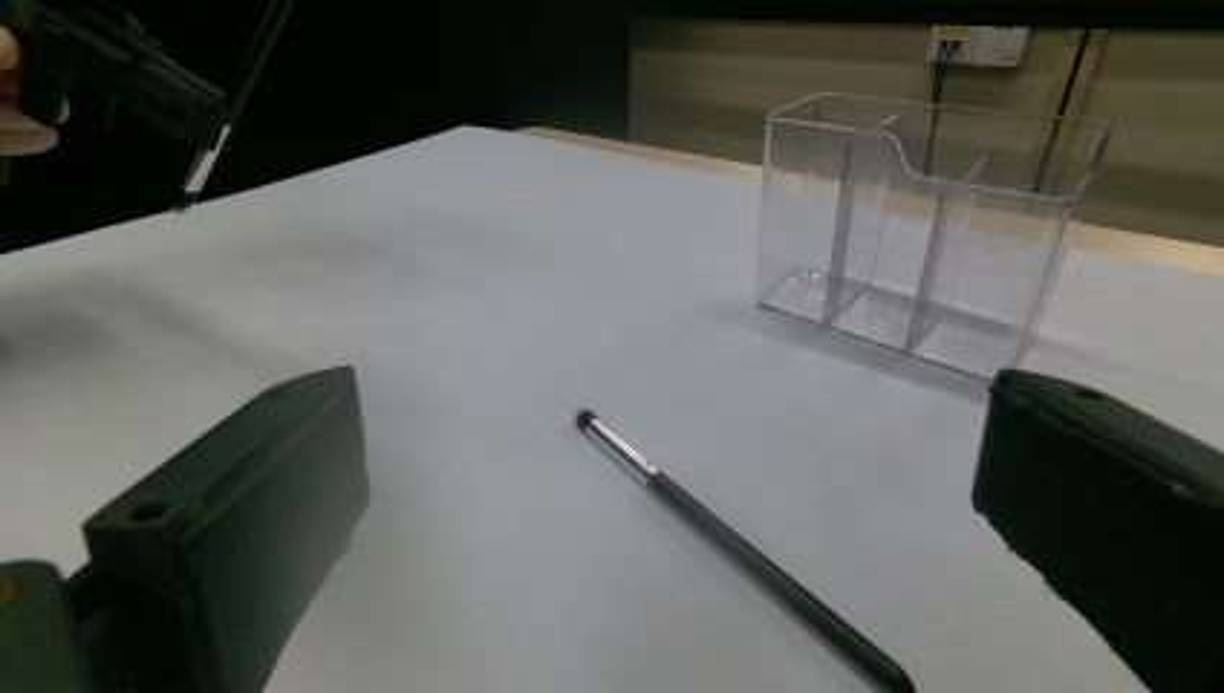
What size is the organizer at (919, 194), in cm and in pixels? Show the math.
Actual size ≈ 12.7 cm
Edges: (761, 220), (1062, 251)
Apparent size = √((1062 − 761)² + (251 − 220)²) = 303 px
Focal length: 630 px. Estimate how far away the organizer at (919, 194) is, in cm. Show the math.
Depth = focal length × actual size / apparent size = 630 × 12.7 / 303 = 26.4 cm
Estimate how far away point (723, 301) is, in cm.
35.0
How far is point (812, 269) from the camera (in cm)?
31.0
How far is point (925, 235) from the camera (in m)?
0.26
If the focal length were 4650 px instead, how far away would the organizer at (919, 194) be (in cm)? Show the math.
Depth = focal length × actual size / apparent size = 4650 × 12.7 / 303 = 194.9 cm
